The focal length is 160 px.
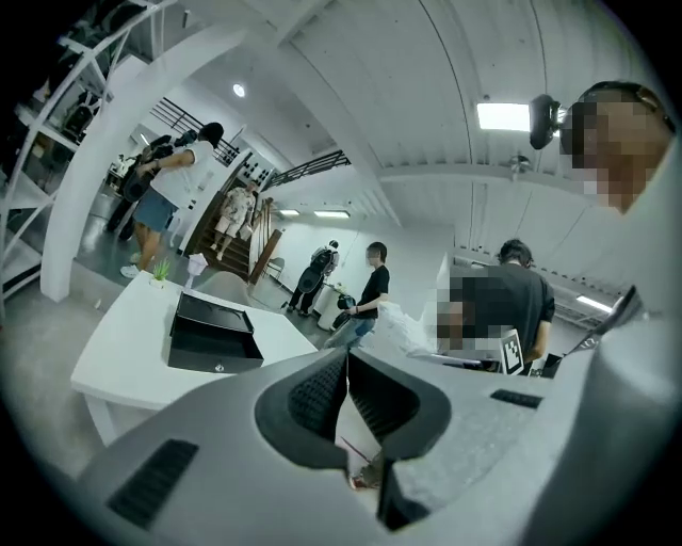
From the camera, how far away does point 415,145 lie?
1.452 m

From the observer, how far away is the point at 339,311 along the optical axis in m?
2.816

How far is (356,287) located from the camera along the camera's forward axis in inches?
119.96

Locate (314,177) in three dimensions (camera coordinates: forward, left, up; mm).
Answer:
(3171, 589, 2028)

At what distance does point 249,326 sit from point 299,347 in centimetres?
29.9

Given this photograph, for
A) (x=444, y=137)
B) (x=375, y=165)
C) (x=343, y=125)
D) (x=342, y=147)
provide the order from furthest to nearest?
(x=375, y=165), (x=342, y=147), (x=343, y=125), (x=444, y=137)

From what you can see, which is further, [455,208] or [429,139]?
[455,208]

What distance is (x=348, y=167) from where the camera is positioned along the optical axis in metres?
2.466

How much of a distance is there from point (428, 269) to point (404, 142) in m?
1.865

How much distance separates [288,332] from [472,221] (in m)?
2.791

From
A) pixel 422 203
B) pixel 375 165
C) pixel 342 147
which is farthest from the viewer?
pixel 422 203

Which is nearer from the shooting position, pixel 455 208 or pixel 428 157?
pixel 428 157

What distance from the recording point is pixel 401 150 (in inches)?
63.71

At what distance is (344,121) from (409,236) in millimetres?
2129

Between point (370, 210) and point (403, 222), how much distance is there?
79.9cm

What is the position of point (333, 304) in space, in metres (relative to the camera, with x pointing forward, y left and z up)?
(2.847, 0.164, -0.600)

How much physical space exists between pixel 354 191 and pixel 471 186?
1.977 m

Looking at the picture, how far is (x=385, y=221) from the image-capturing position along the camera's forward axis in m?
3.224

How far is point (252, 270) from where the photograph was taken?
3150 mm

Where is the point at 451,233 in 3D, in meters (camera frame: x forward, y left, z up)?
(2.411, -1.867, 0.653)

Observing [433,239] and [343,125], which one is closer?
[343,125]

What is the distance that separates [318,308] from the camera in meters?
3.170

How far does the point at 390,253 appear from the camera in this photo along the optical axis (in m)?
2.910
